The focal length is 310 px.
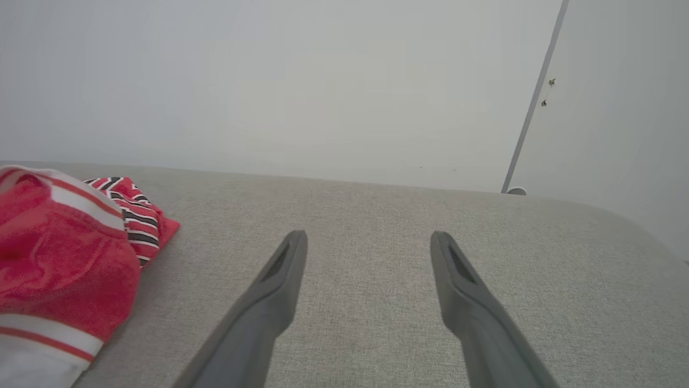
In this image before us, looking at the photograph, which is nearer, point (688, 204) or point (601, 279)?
point (601, 279)

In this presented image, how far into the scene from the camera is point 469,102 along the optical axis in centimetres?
51.6

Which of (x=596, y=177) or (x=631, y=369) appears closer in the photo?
(x=631, y=369)

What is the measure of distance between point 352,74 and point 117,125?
45.9 centimetres

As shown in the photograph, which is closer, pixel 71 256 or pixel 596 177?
pixel 71 256

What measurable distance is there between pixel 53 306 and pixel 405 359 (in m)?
0.203

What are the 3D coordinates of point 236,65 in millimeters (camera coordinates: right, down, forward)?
(-178, -211, 535)

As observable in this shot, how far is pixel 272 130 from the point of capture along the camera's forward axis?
0.584m

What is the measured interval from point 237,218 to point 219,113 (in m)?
0.329

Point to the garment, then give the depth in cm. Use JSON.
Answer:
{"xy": [38, 261], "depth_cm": 15.3}

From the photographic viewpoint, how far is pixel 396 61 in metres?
0.501

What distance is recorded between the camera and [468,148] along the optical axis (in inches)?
21.82

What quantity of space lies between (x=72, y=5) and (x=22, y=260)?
1.867 ft

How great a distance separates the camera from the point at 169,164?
64.4 cm

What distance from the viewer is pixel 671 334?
0.209 metres

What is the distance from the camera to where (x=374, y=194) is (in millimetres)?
391

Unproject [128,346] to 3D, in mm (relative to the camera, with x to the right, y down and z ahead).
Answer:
(-139, 98, 200)

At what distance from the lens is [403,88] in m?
0.519
